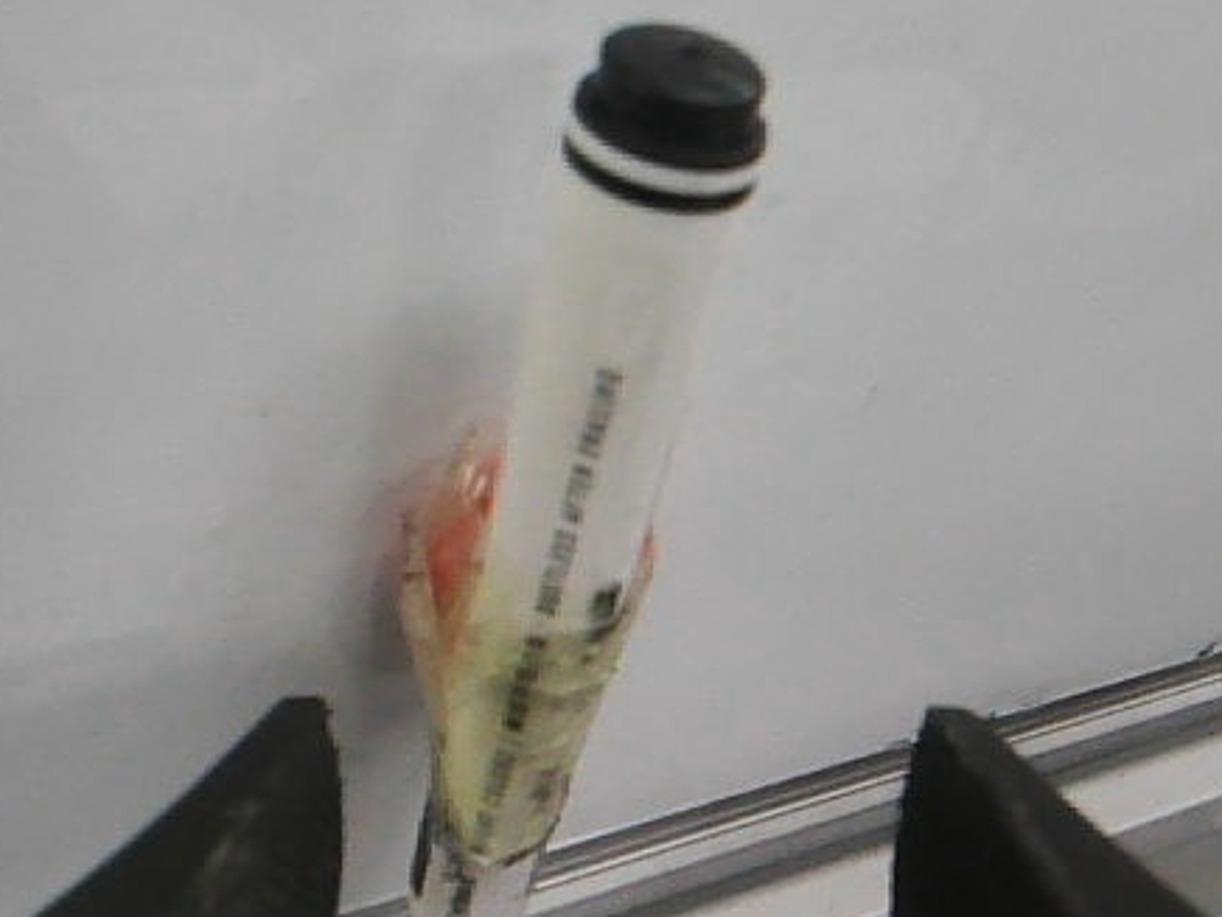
[request] How far apart, point to point, are the black cap located at (671,96) and the marker located at (528,553)?
(A) 8.5 cm
(B) 4.7 cm
(C) 15.3 cm
[reply] B
[request] Give me the width of the black cap located at (671,96), please.
[reply] 1.3 cm
[request] Which is at a greater distance from the camera, the black cap located at (671,96) or the marker?
(A) the marker
(B) the black cap
[reply] A
